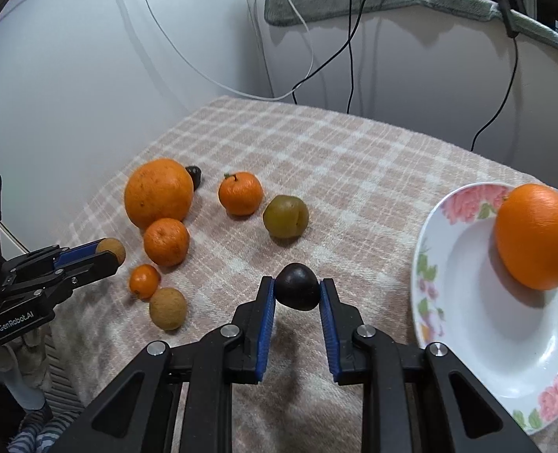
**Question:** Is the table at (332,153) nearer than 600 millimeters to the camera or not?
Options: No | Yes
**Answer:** Yes

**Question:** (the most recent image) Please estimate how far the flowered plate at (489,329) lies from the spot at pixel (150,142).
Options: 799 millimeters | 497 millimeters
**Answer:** 497 millimeters

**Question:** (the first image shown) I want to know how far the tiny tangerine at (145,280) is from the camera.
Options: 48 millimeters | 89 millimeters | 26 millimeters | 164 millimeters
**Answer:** 164 millimeters

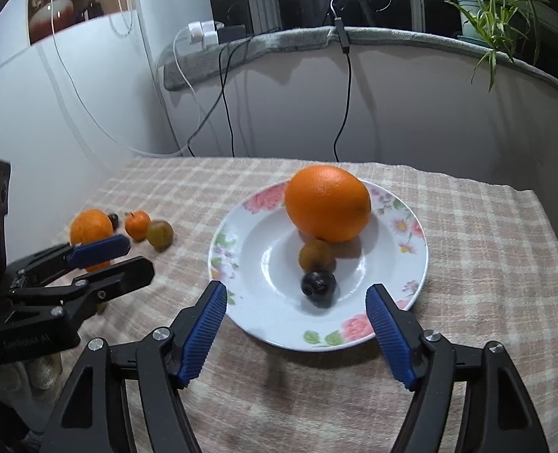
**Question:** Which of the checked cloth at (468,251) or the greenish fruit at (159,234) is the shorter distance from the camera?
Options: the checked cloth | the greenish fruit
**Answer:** the checked cloth

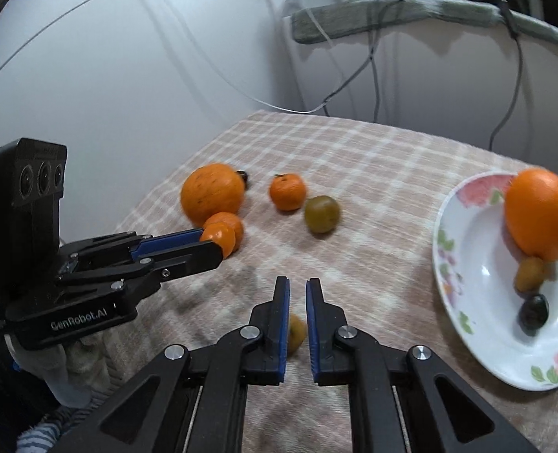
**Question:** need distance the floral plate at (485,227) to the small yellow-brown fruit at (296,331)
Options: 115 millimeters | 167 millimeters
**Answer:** 167 millimeters

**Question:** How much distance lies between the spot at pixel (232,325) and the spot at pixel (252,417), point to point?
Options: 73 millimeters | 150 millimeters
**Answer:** 73 millimeters

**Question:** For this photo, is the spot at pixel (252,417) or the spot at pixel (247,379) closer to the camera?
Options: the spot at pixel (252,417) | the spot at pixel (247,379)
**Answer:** the spot at pixel (247,379)

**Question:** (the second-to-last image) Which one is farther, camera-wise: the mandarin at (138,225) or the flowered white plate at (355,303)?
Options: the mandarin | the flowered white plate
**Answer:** the mandarin

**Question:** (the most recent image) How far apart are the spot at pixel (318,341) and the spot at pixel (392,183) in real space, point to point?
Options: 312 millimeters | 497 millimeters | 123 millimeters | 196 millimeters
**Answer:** 196 millimeters

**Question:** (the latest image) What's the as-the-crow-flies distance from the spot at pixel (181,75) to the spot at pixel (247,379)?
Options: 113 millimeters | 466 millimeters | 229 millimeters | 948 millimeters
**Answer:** 466 millimeters

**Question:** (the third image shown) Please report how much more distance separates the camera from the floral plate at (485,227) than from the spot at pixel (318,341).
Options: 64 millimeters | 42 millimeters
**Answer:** 64 millimeters

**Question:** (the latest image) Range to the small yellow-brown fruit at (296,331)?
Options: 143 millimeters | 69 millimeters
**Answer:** 143 millimeters

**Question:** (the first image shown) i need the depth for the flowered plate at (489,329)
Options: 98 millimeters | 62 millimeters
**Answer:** 98 millimeters

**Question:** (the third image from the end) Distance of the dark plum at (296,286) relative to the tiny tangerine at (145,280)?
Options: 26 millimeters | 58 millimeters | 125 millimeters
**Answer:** 125 millimeters

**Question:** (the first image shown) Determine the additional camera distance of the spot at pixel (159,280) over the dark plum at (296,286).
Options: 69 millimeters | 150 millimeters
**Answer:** 69 millimeters

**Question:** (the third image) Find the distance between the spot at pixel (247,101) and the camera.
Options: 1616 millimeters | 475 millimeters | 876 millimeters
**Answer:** 475 millimeters

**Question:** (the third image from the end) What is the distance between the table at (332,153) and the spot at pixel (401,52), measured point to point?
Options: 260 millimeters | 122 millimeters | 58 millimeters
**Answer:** 260 millimeters

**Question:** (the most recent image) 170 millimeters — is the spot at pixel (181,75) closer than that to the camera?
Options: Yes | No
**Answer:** No

